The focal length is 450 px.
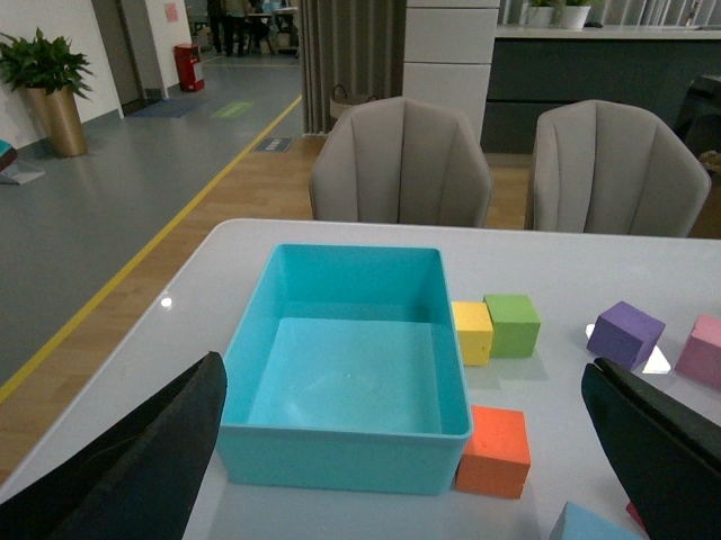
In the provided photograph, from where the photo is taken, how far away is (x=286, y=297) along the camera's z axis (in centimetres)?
68.0

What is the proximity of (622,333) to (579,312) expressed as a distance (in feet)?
0.434

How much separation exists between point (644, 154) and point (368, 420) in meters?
1.003

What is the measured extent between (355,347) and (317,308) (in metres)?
0.102

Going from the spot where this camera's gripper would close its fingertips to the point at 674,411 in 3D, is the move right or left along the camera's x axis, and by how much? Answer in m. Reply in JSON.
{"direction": "right", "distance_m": 0.047}

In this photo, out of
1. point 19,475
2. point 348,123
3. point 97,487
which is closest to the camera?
point 97,487

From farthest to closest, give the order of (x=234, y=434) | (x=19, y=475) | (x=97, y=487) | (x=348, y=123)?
(x=348, y=123)
(x=19, y=475)
(x=234, y=434)
(x=97, y=487)

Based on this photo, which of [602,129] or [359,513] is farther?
[602,129]

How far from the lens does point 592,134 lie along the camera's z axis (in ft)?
3.572

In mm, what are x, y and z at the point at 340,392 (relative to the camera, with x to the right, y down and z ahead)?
(-23, 140, 544)

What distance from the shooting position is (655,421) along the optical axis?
0.259 ft

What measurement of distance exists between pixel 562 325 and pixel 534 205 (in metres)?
0.514

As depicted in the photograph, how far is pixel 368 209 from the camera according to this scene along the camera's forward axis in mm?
1174

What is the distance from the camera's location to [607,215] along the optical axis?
113.7cm

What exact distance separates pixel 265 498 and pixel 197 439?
397mm

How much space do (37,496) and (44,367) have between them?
6.363ft

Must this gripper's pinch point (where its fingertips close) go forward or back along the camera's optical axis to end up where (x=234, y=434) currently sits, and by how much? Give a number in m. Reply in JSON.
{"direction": "forward", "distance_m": 0.286}

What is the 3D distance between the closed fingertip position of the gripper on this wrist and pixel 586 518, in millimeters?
349

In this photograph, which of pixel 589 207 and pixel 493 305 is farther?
pixel 589 207

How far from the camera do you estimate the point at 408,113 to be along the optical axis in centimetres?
106.6

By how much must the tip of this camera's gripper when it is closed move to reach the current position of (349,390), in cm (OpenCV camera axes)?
(-2.1, 11.8, 44.4)

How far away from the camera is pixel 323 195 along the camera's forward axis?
1120mm

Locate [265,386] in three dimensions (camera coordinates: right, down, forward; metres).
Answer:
(-0.116, 0.135, 0.551)

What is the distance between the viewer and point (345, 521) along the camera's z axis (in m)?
0.415

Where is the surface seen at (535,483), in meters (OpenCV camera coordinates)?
(0.176, 0.207, 0.446)

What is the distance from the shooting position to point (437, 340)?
578mm

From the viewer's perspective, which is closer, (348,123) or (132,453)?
(132,453)
